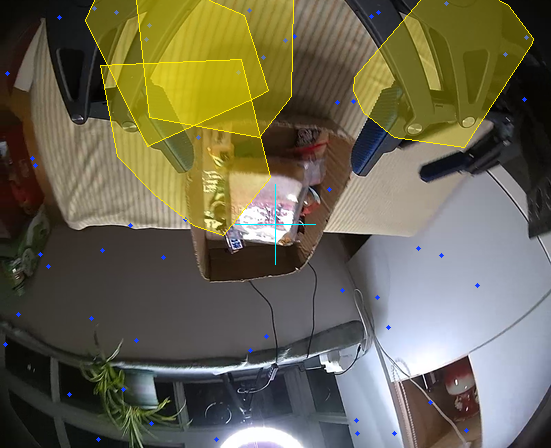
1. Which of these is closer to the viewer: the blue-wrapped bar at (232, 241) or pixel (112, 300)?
Should be the blue-wrapped bar at (232, 241).
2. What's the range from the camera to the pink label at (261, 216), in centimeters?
It's about 24.5cm away.
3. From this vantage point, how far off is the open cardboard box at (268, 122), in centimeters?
About 16.7cm.
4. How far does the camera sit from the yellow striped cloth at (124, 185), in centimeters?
Its depth is about 22.8cm.
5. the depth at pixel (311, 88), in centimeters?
I'd say 19.6cm.
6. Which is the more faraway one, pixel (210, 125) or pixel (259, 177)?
Pixel (259, 177), it's more distant.
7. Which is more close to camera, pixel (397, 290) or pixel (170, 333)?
Should be pixel (170, 333).
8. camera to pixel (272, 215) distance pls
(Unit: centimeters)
Depth: 24.3cm.
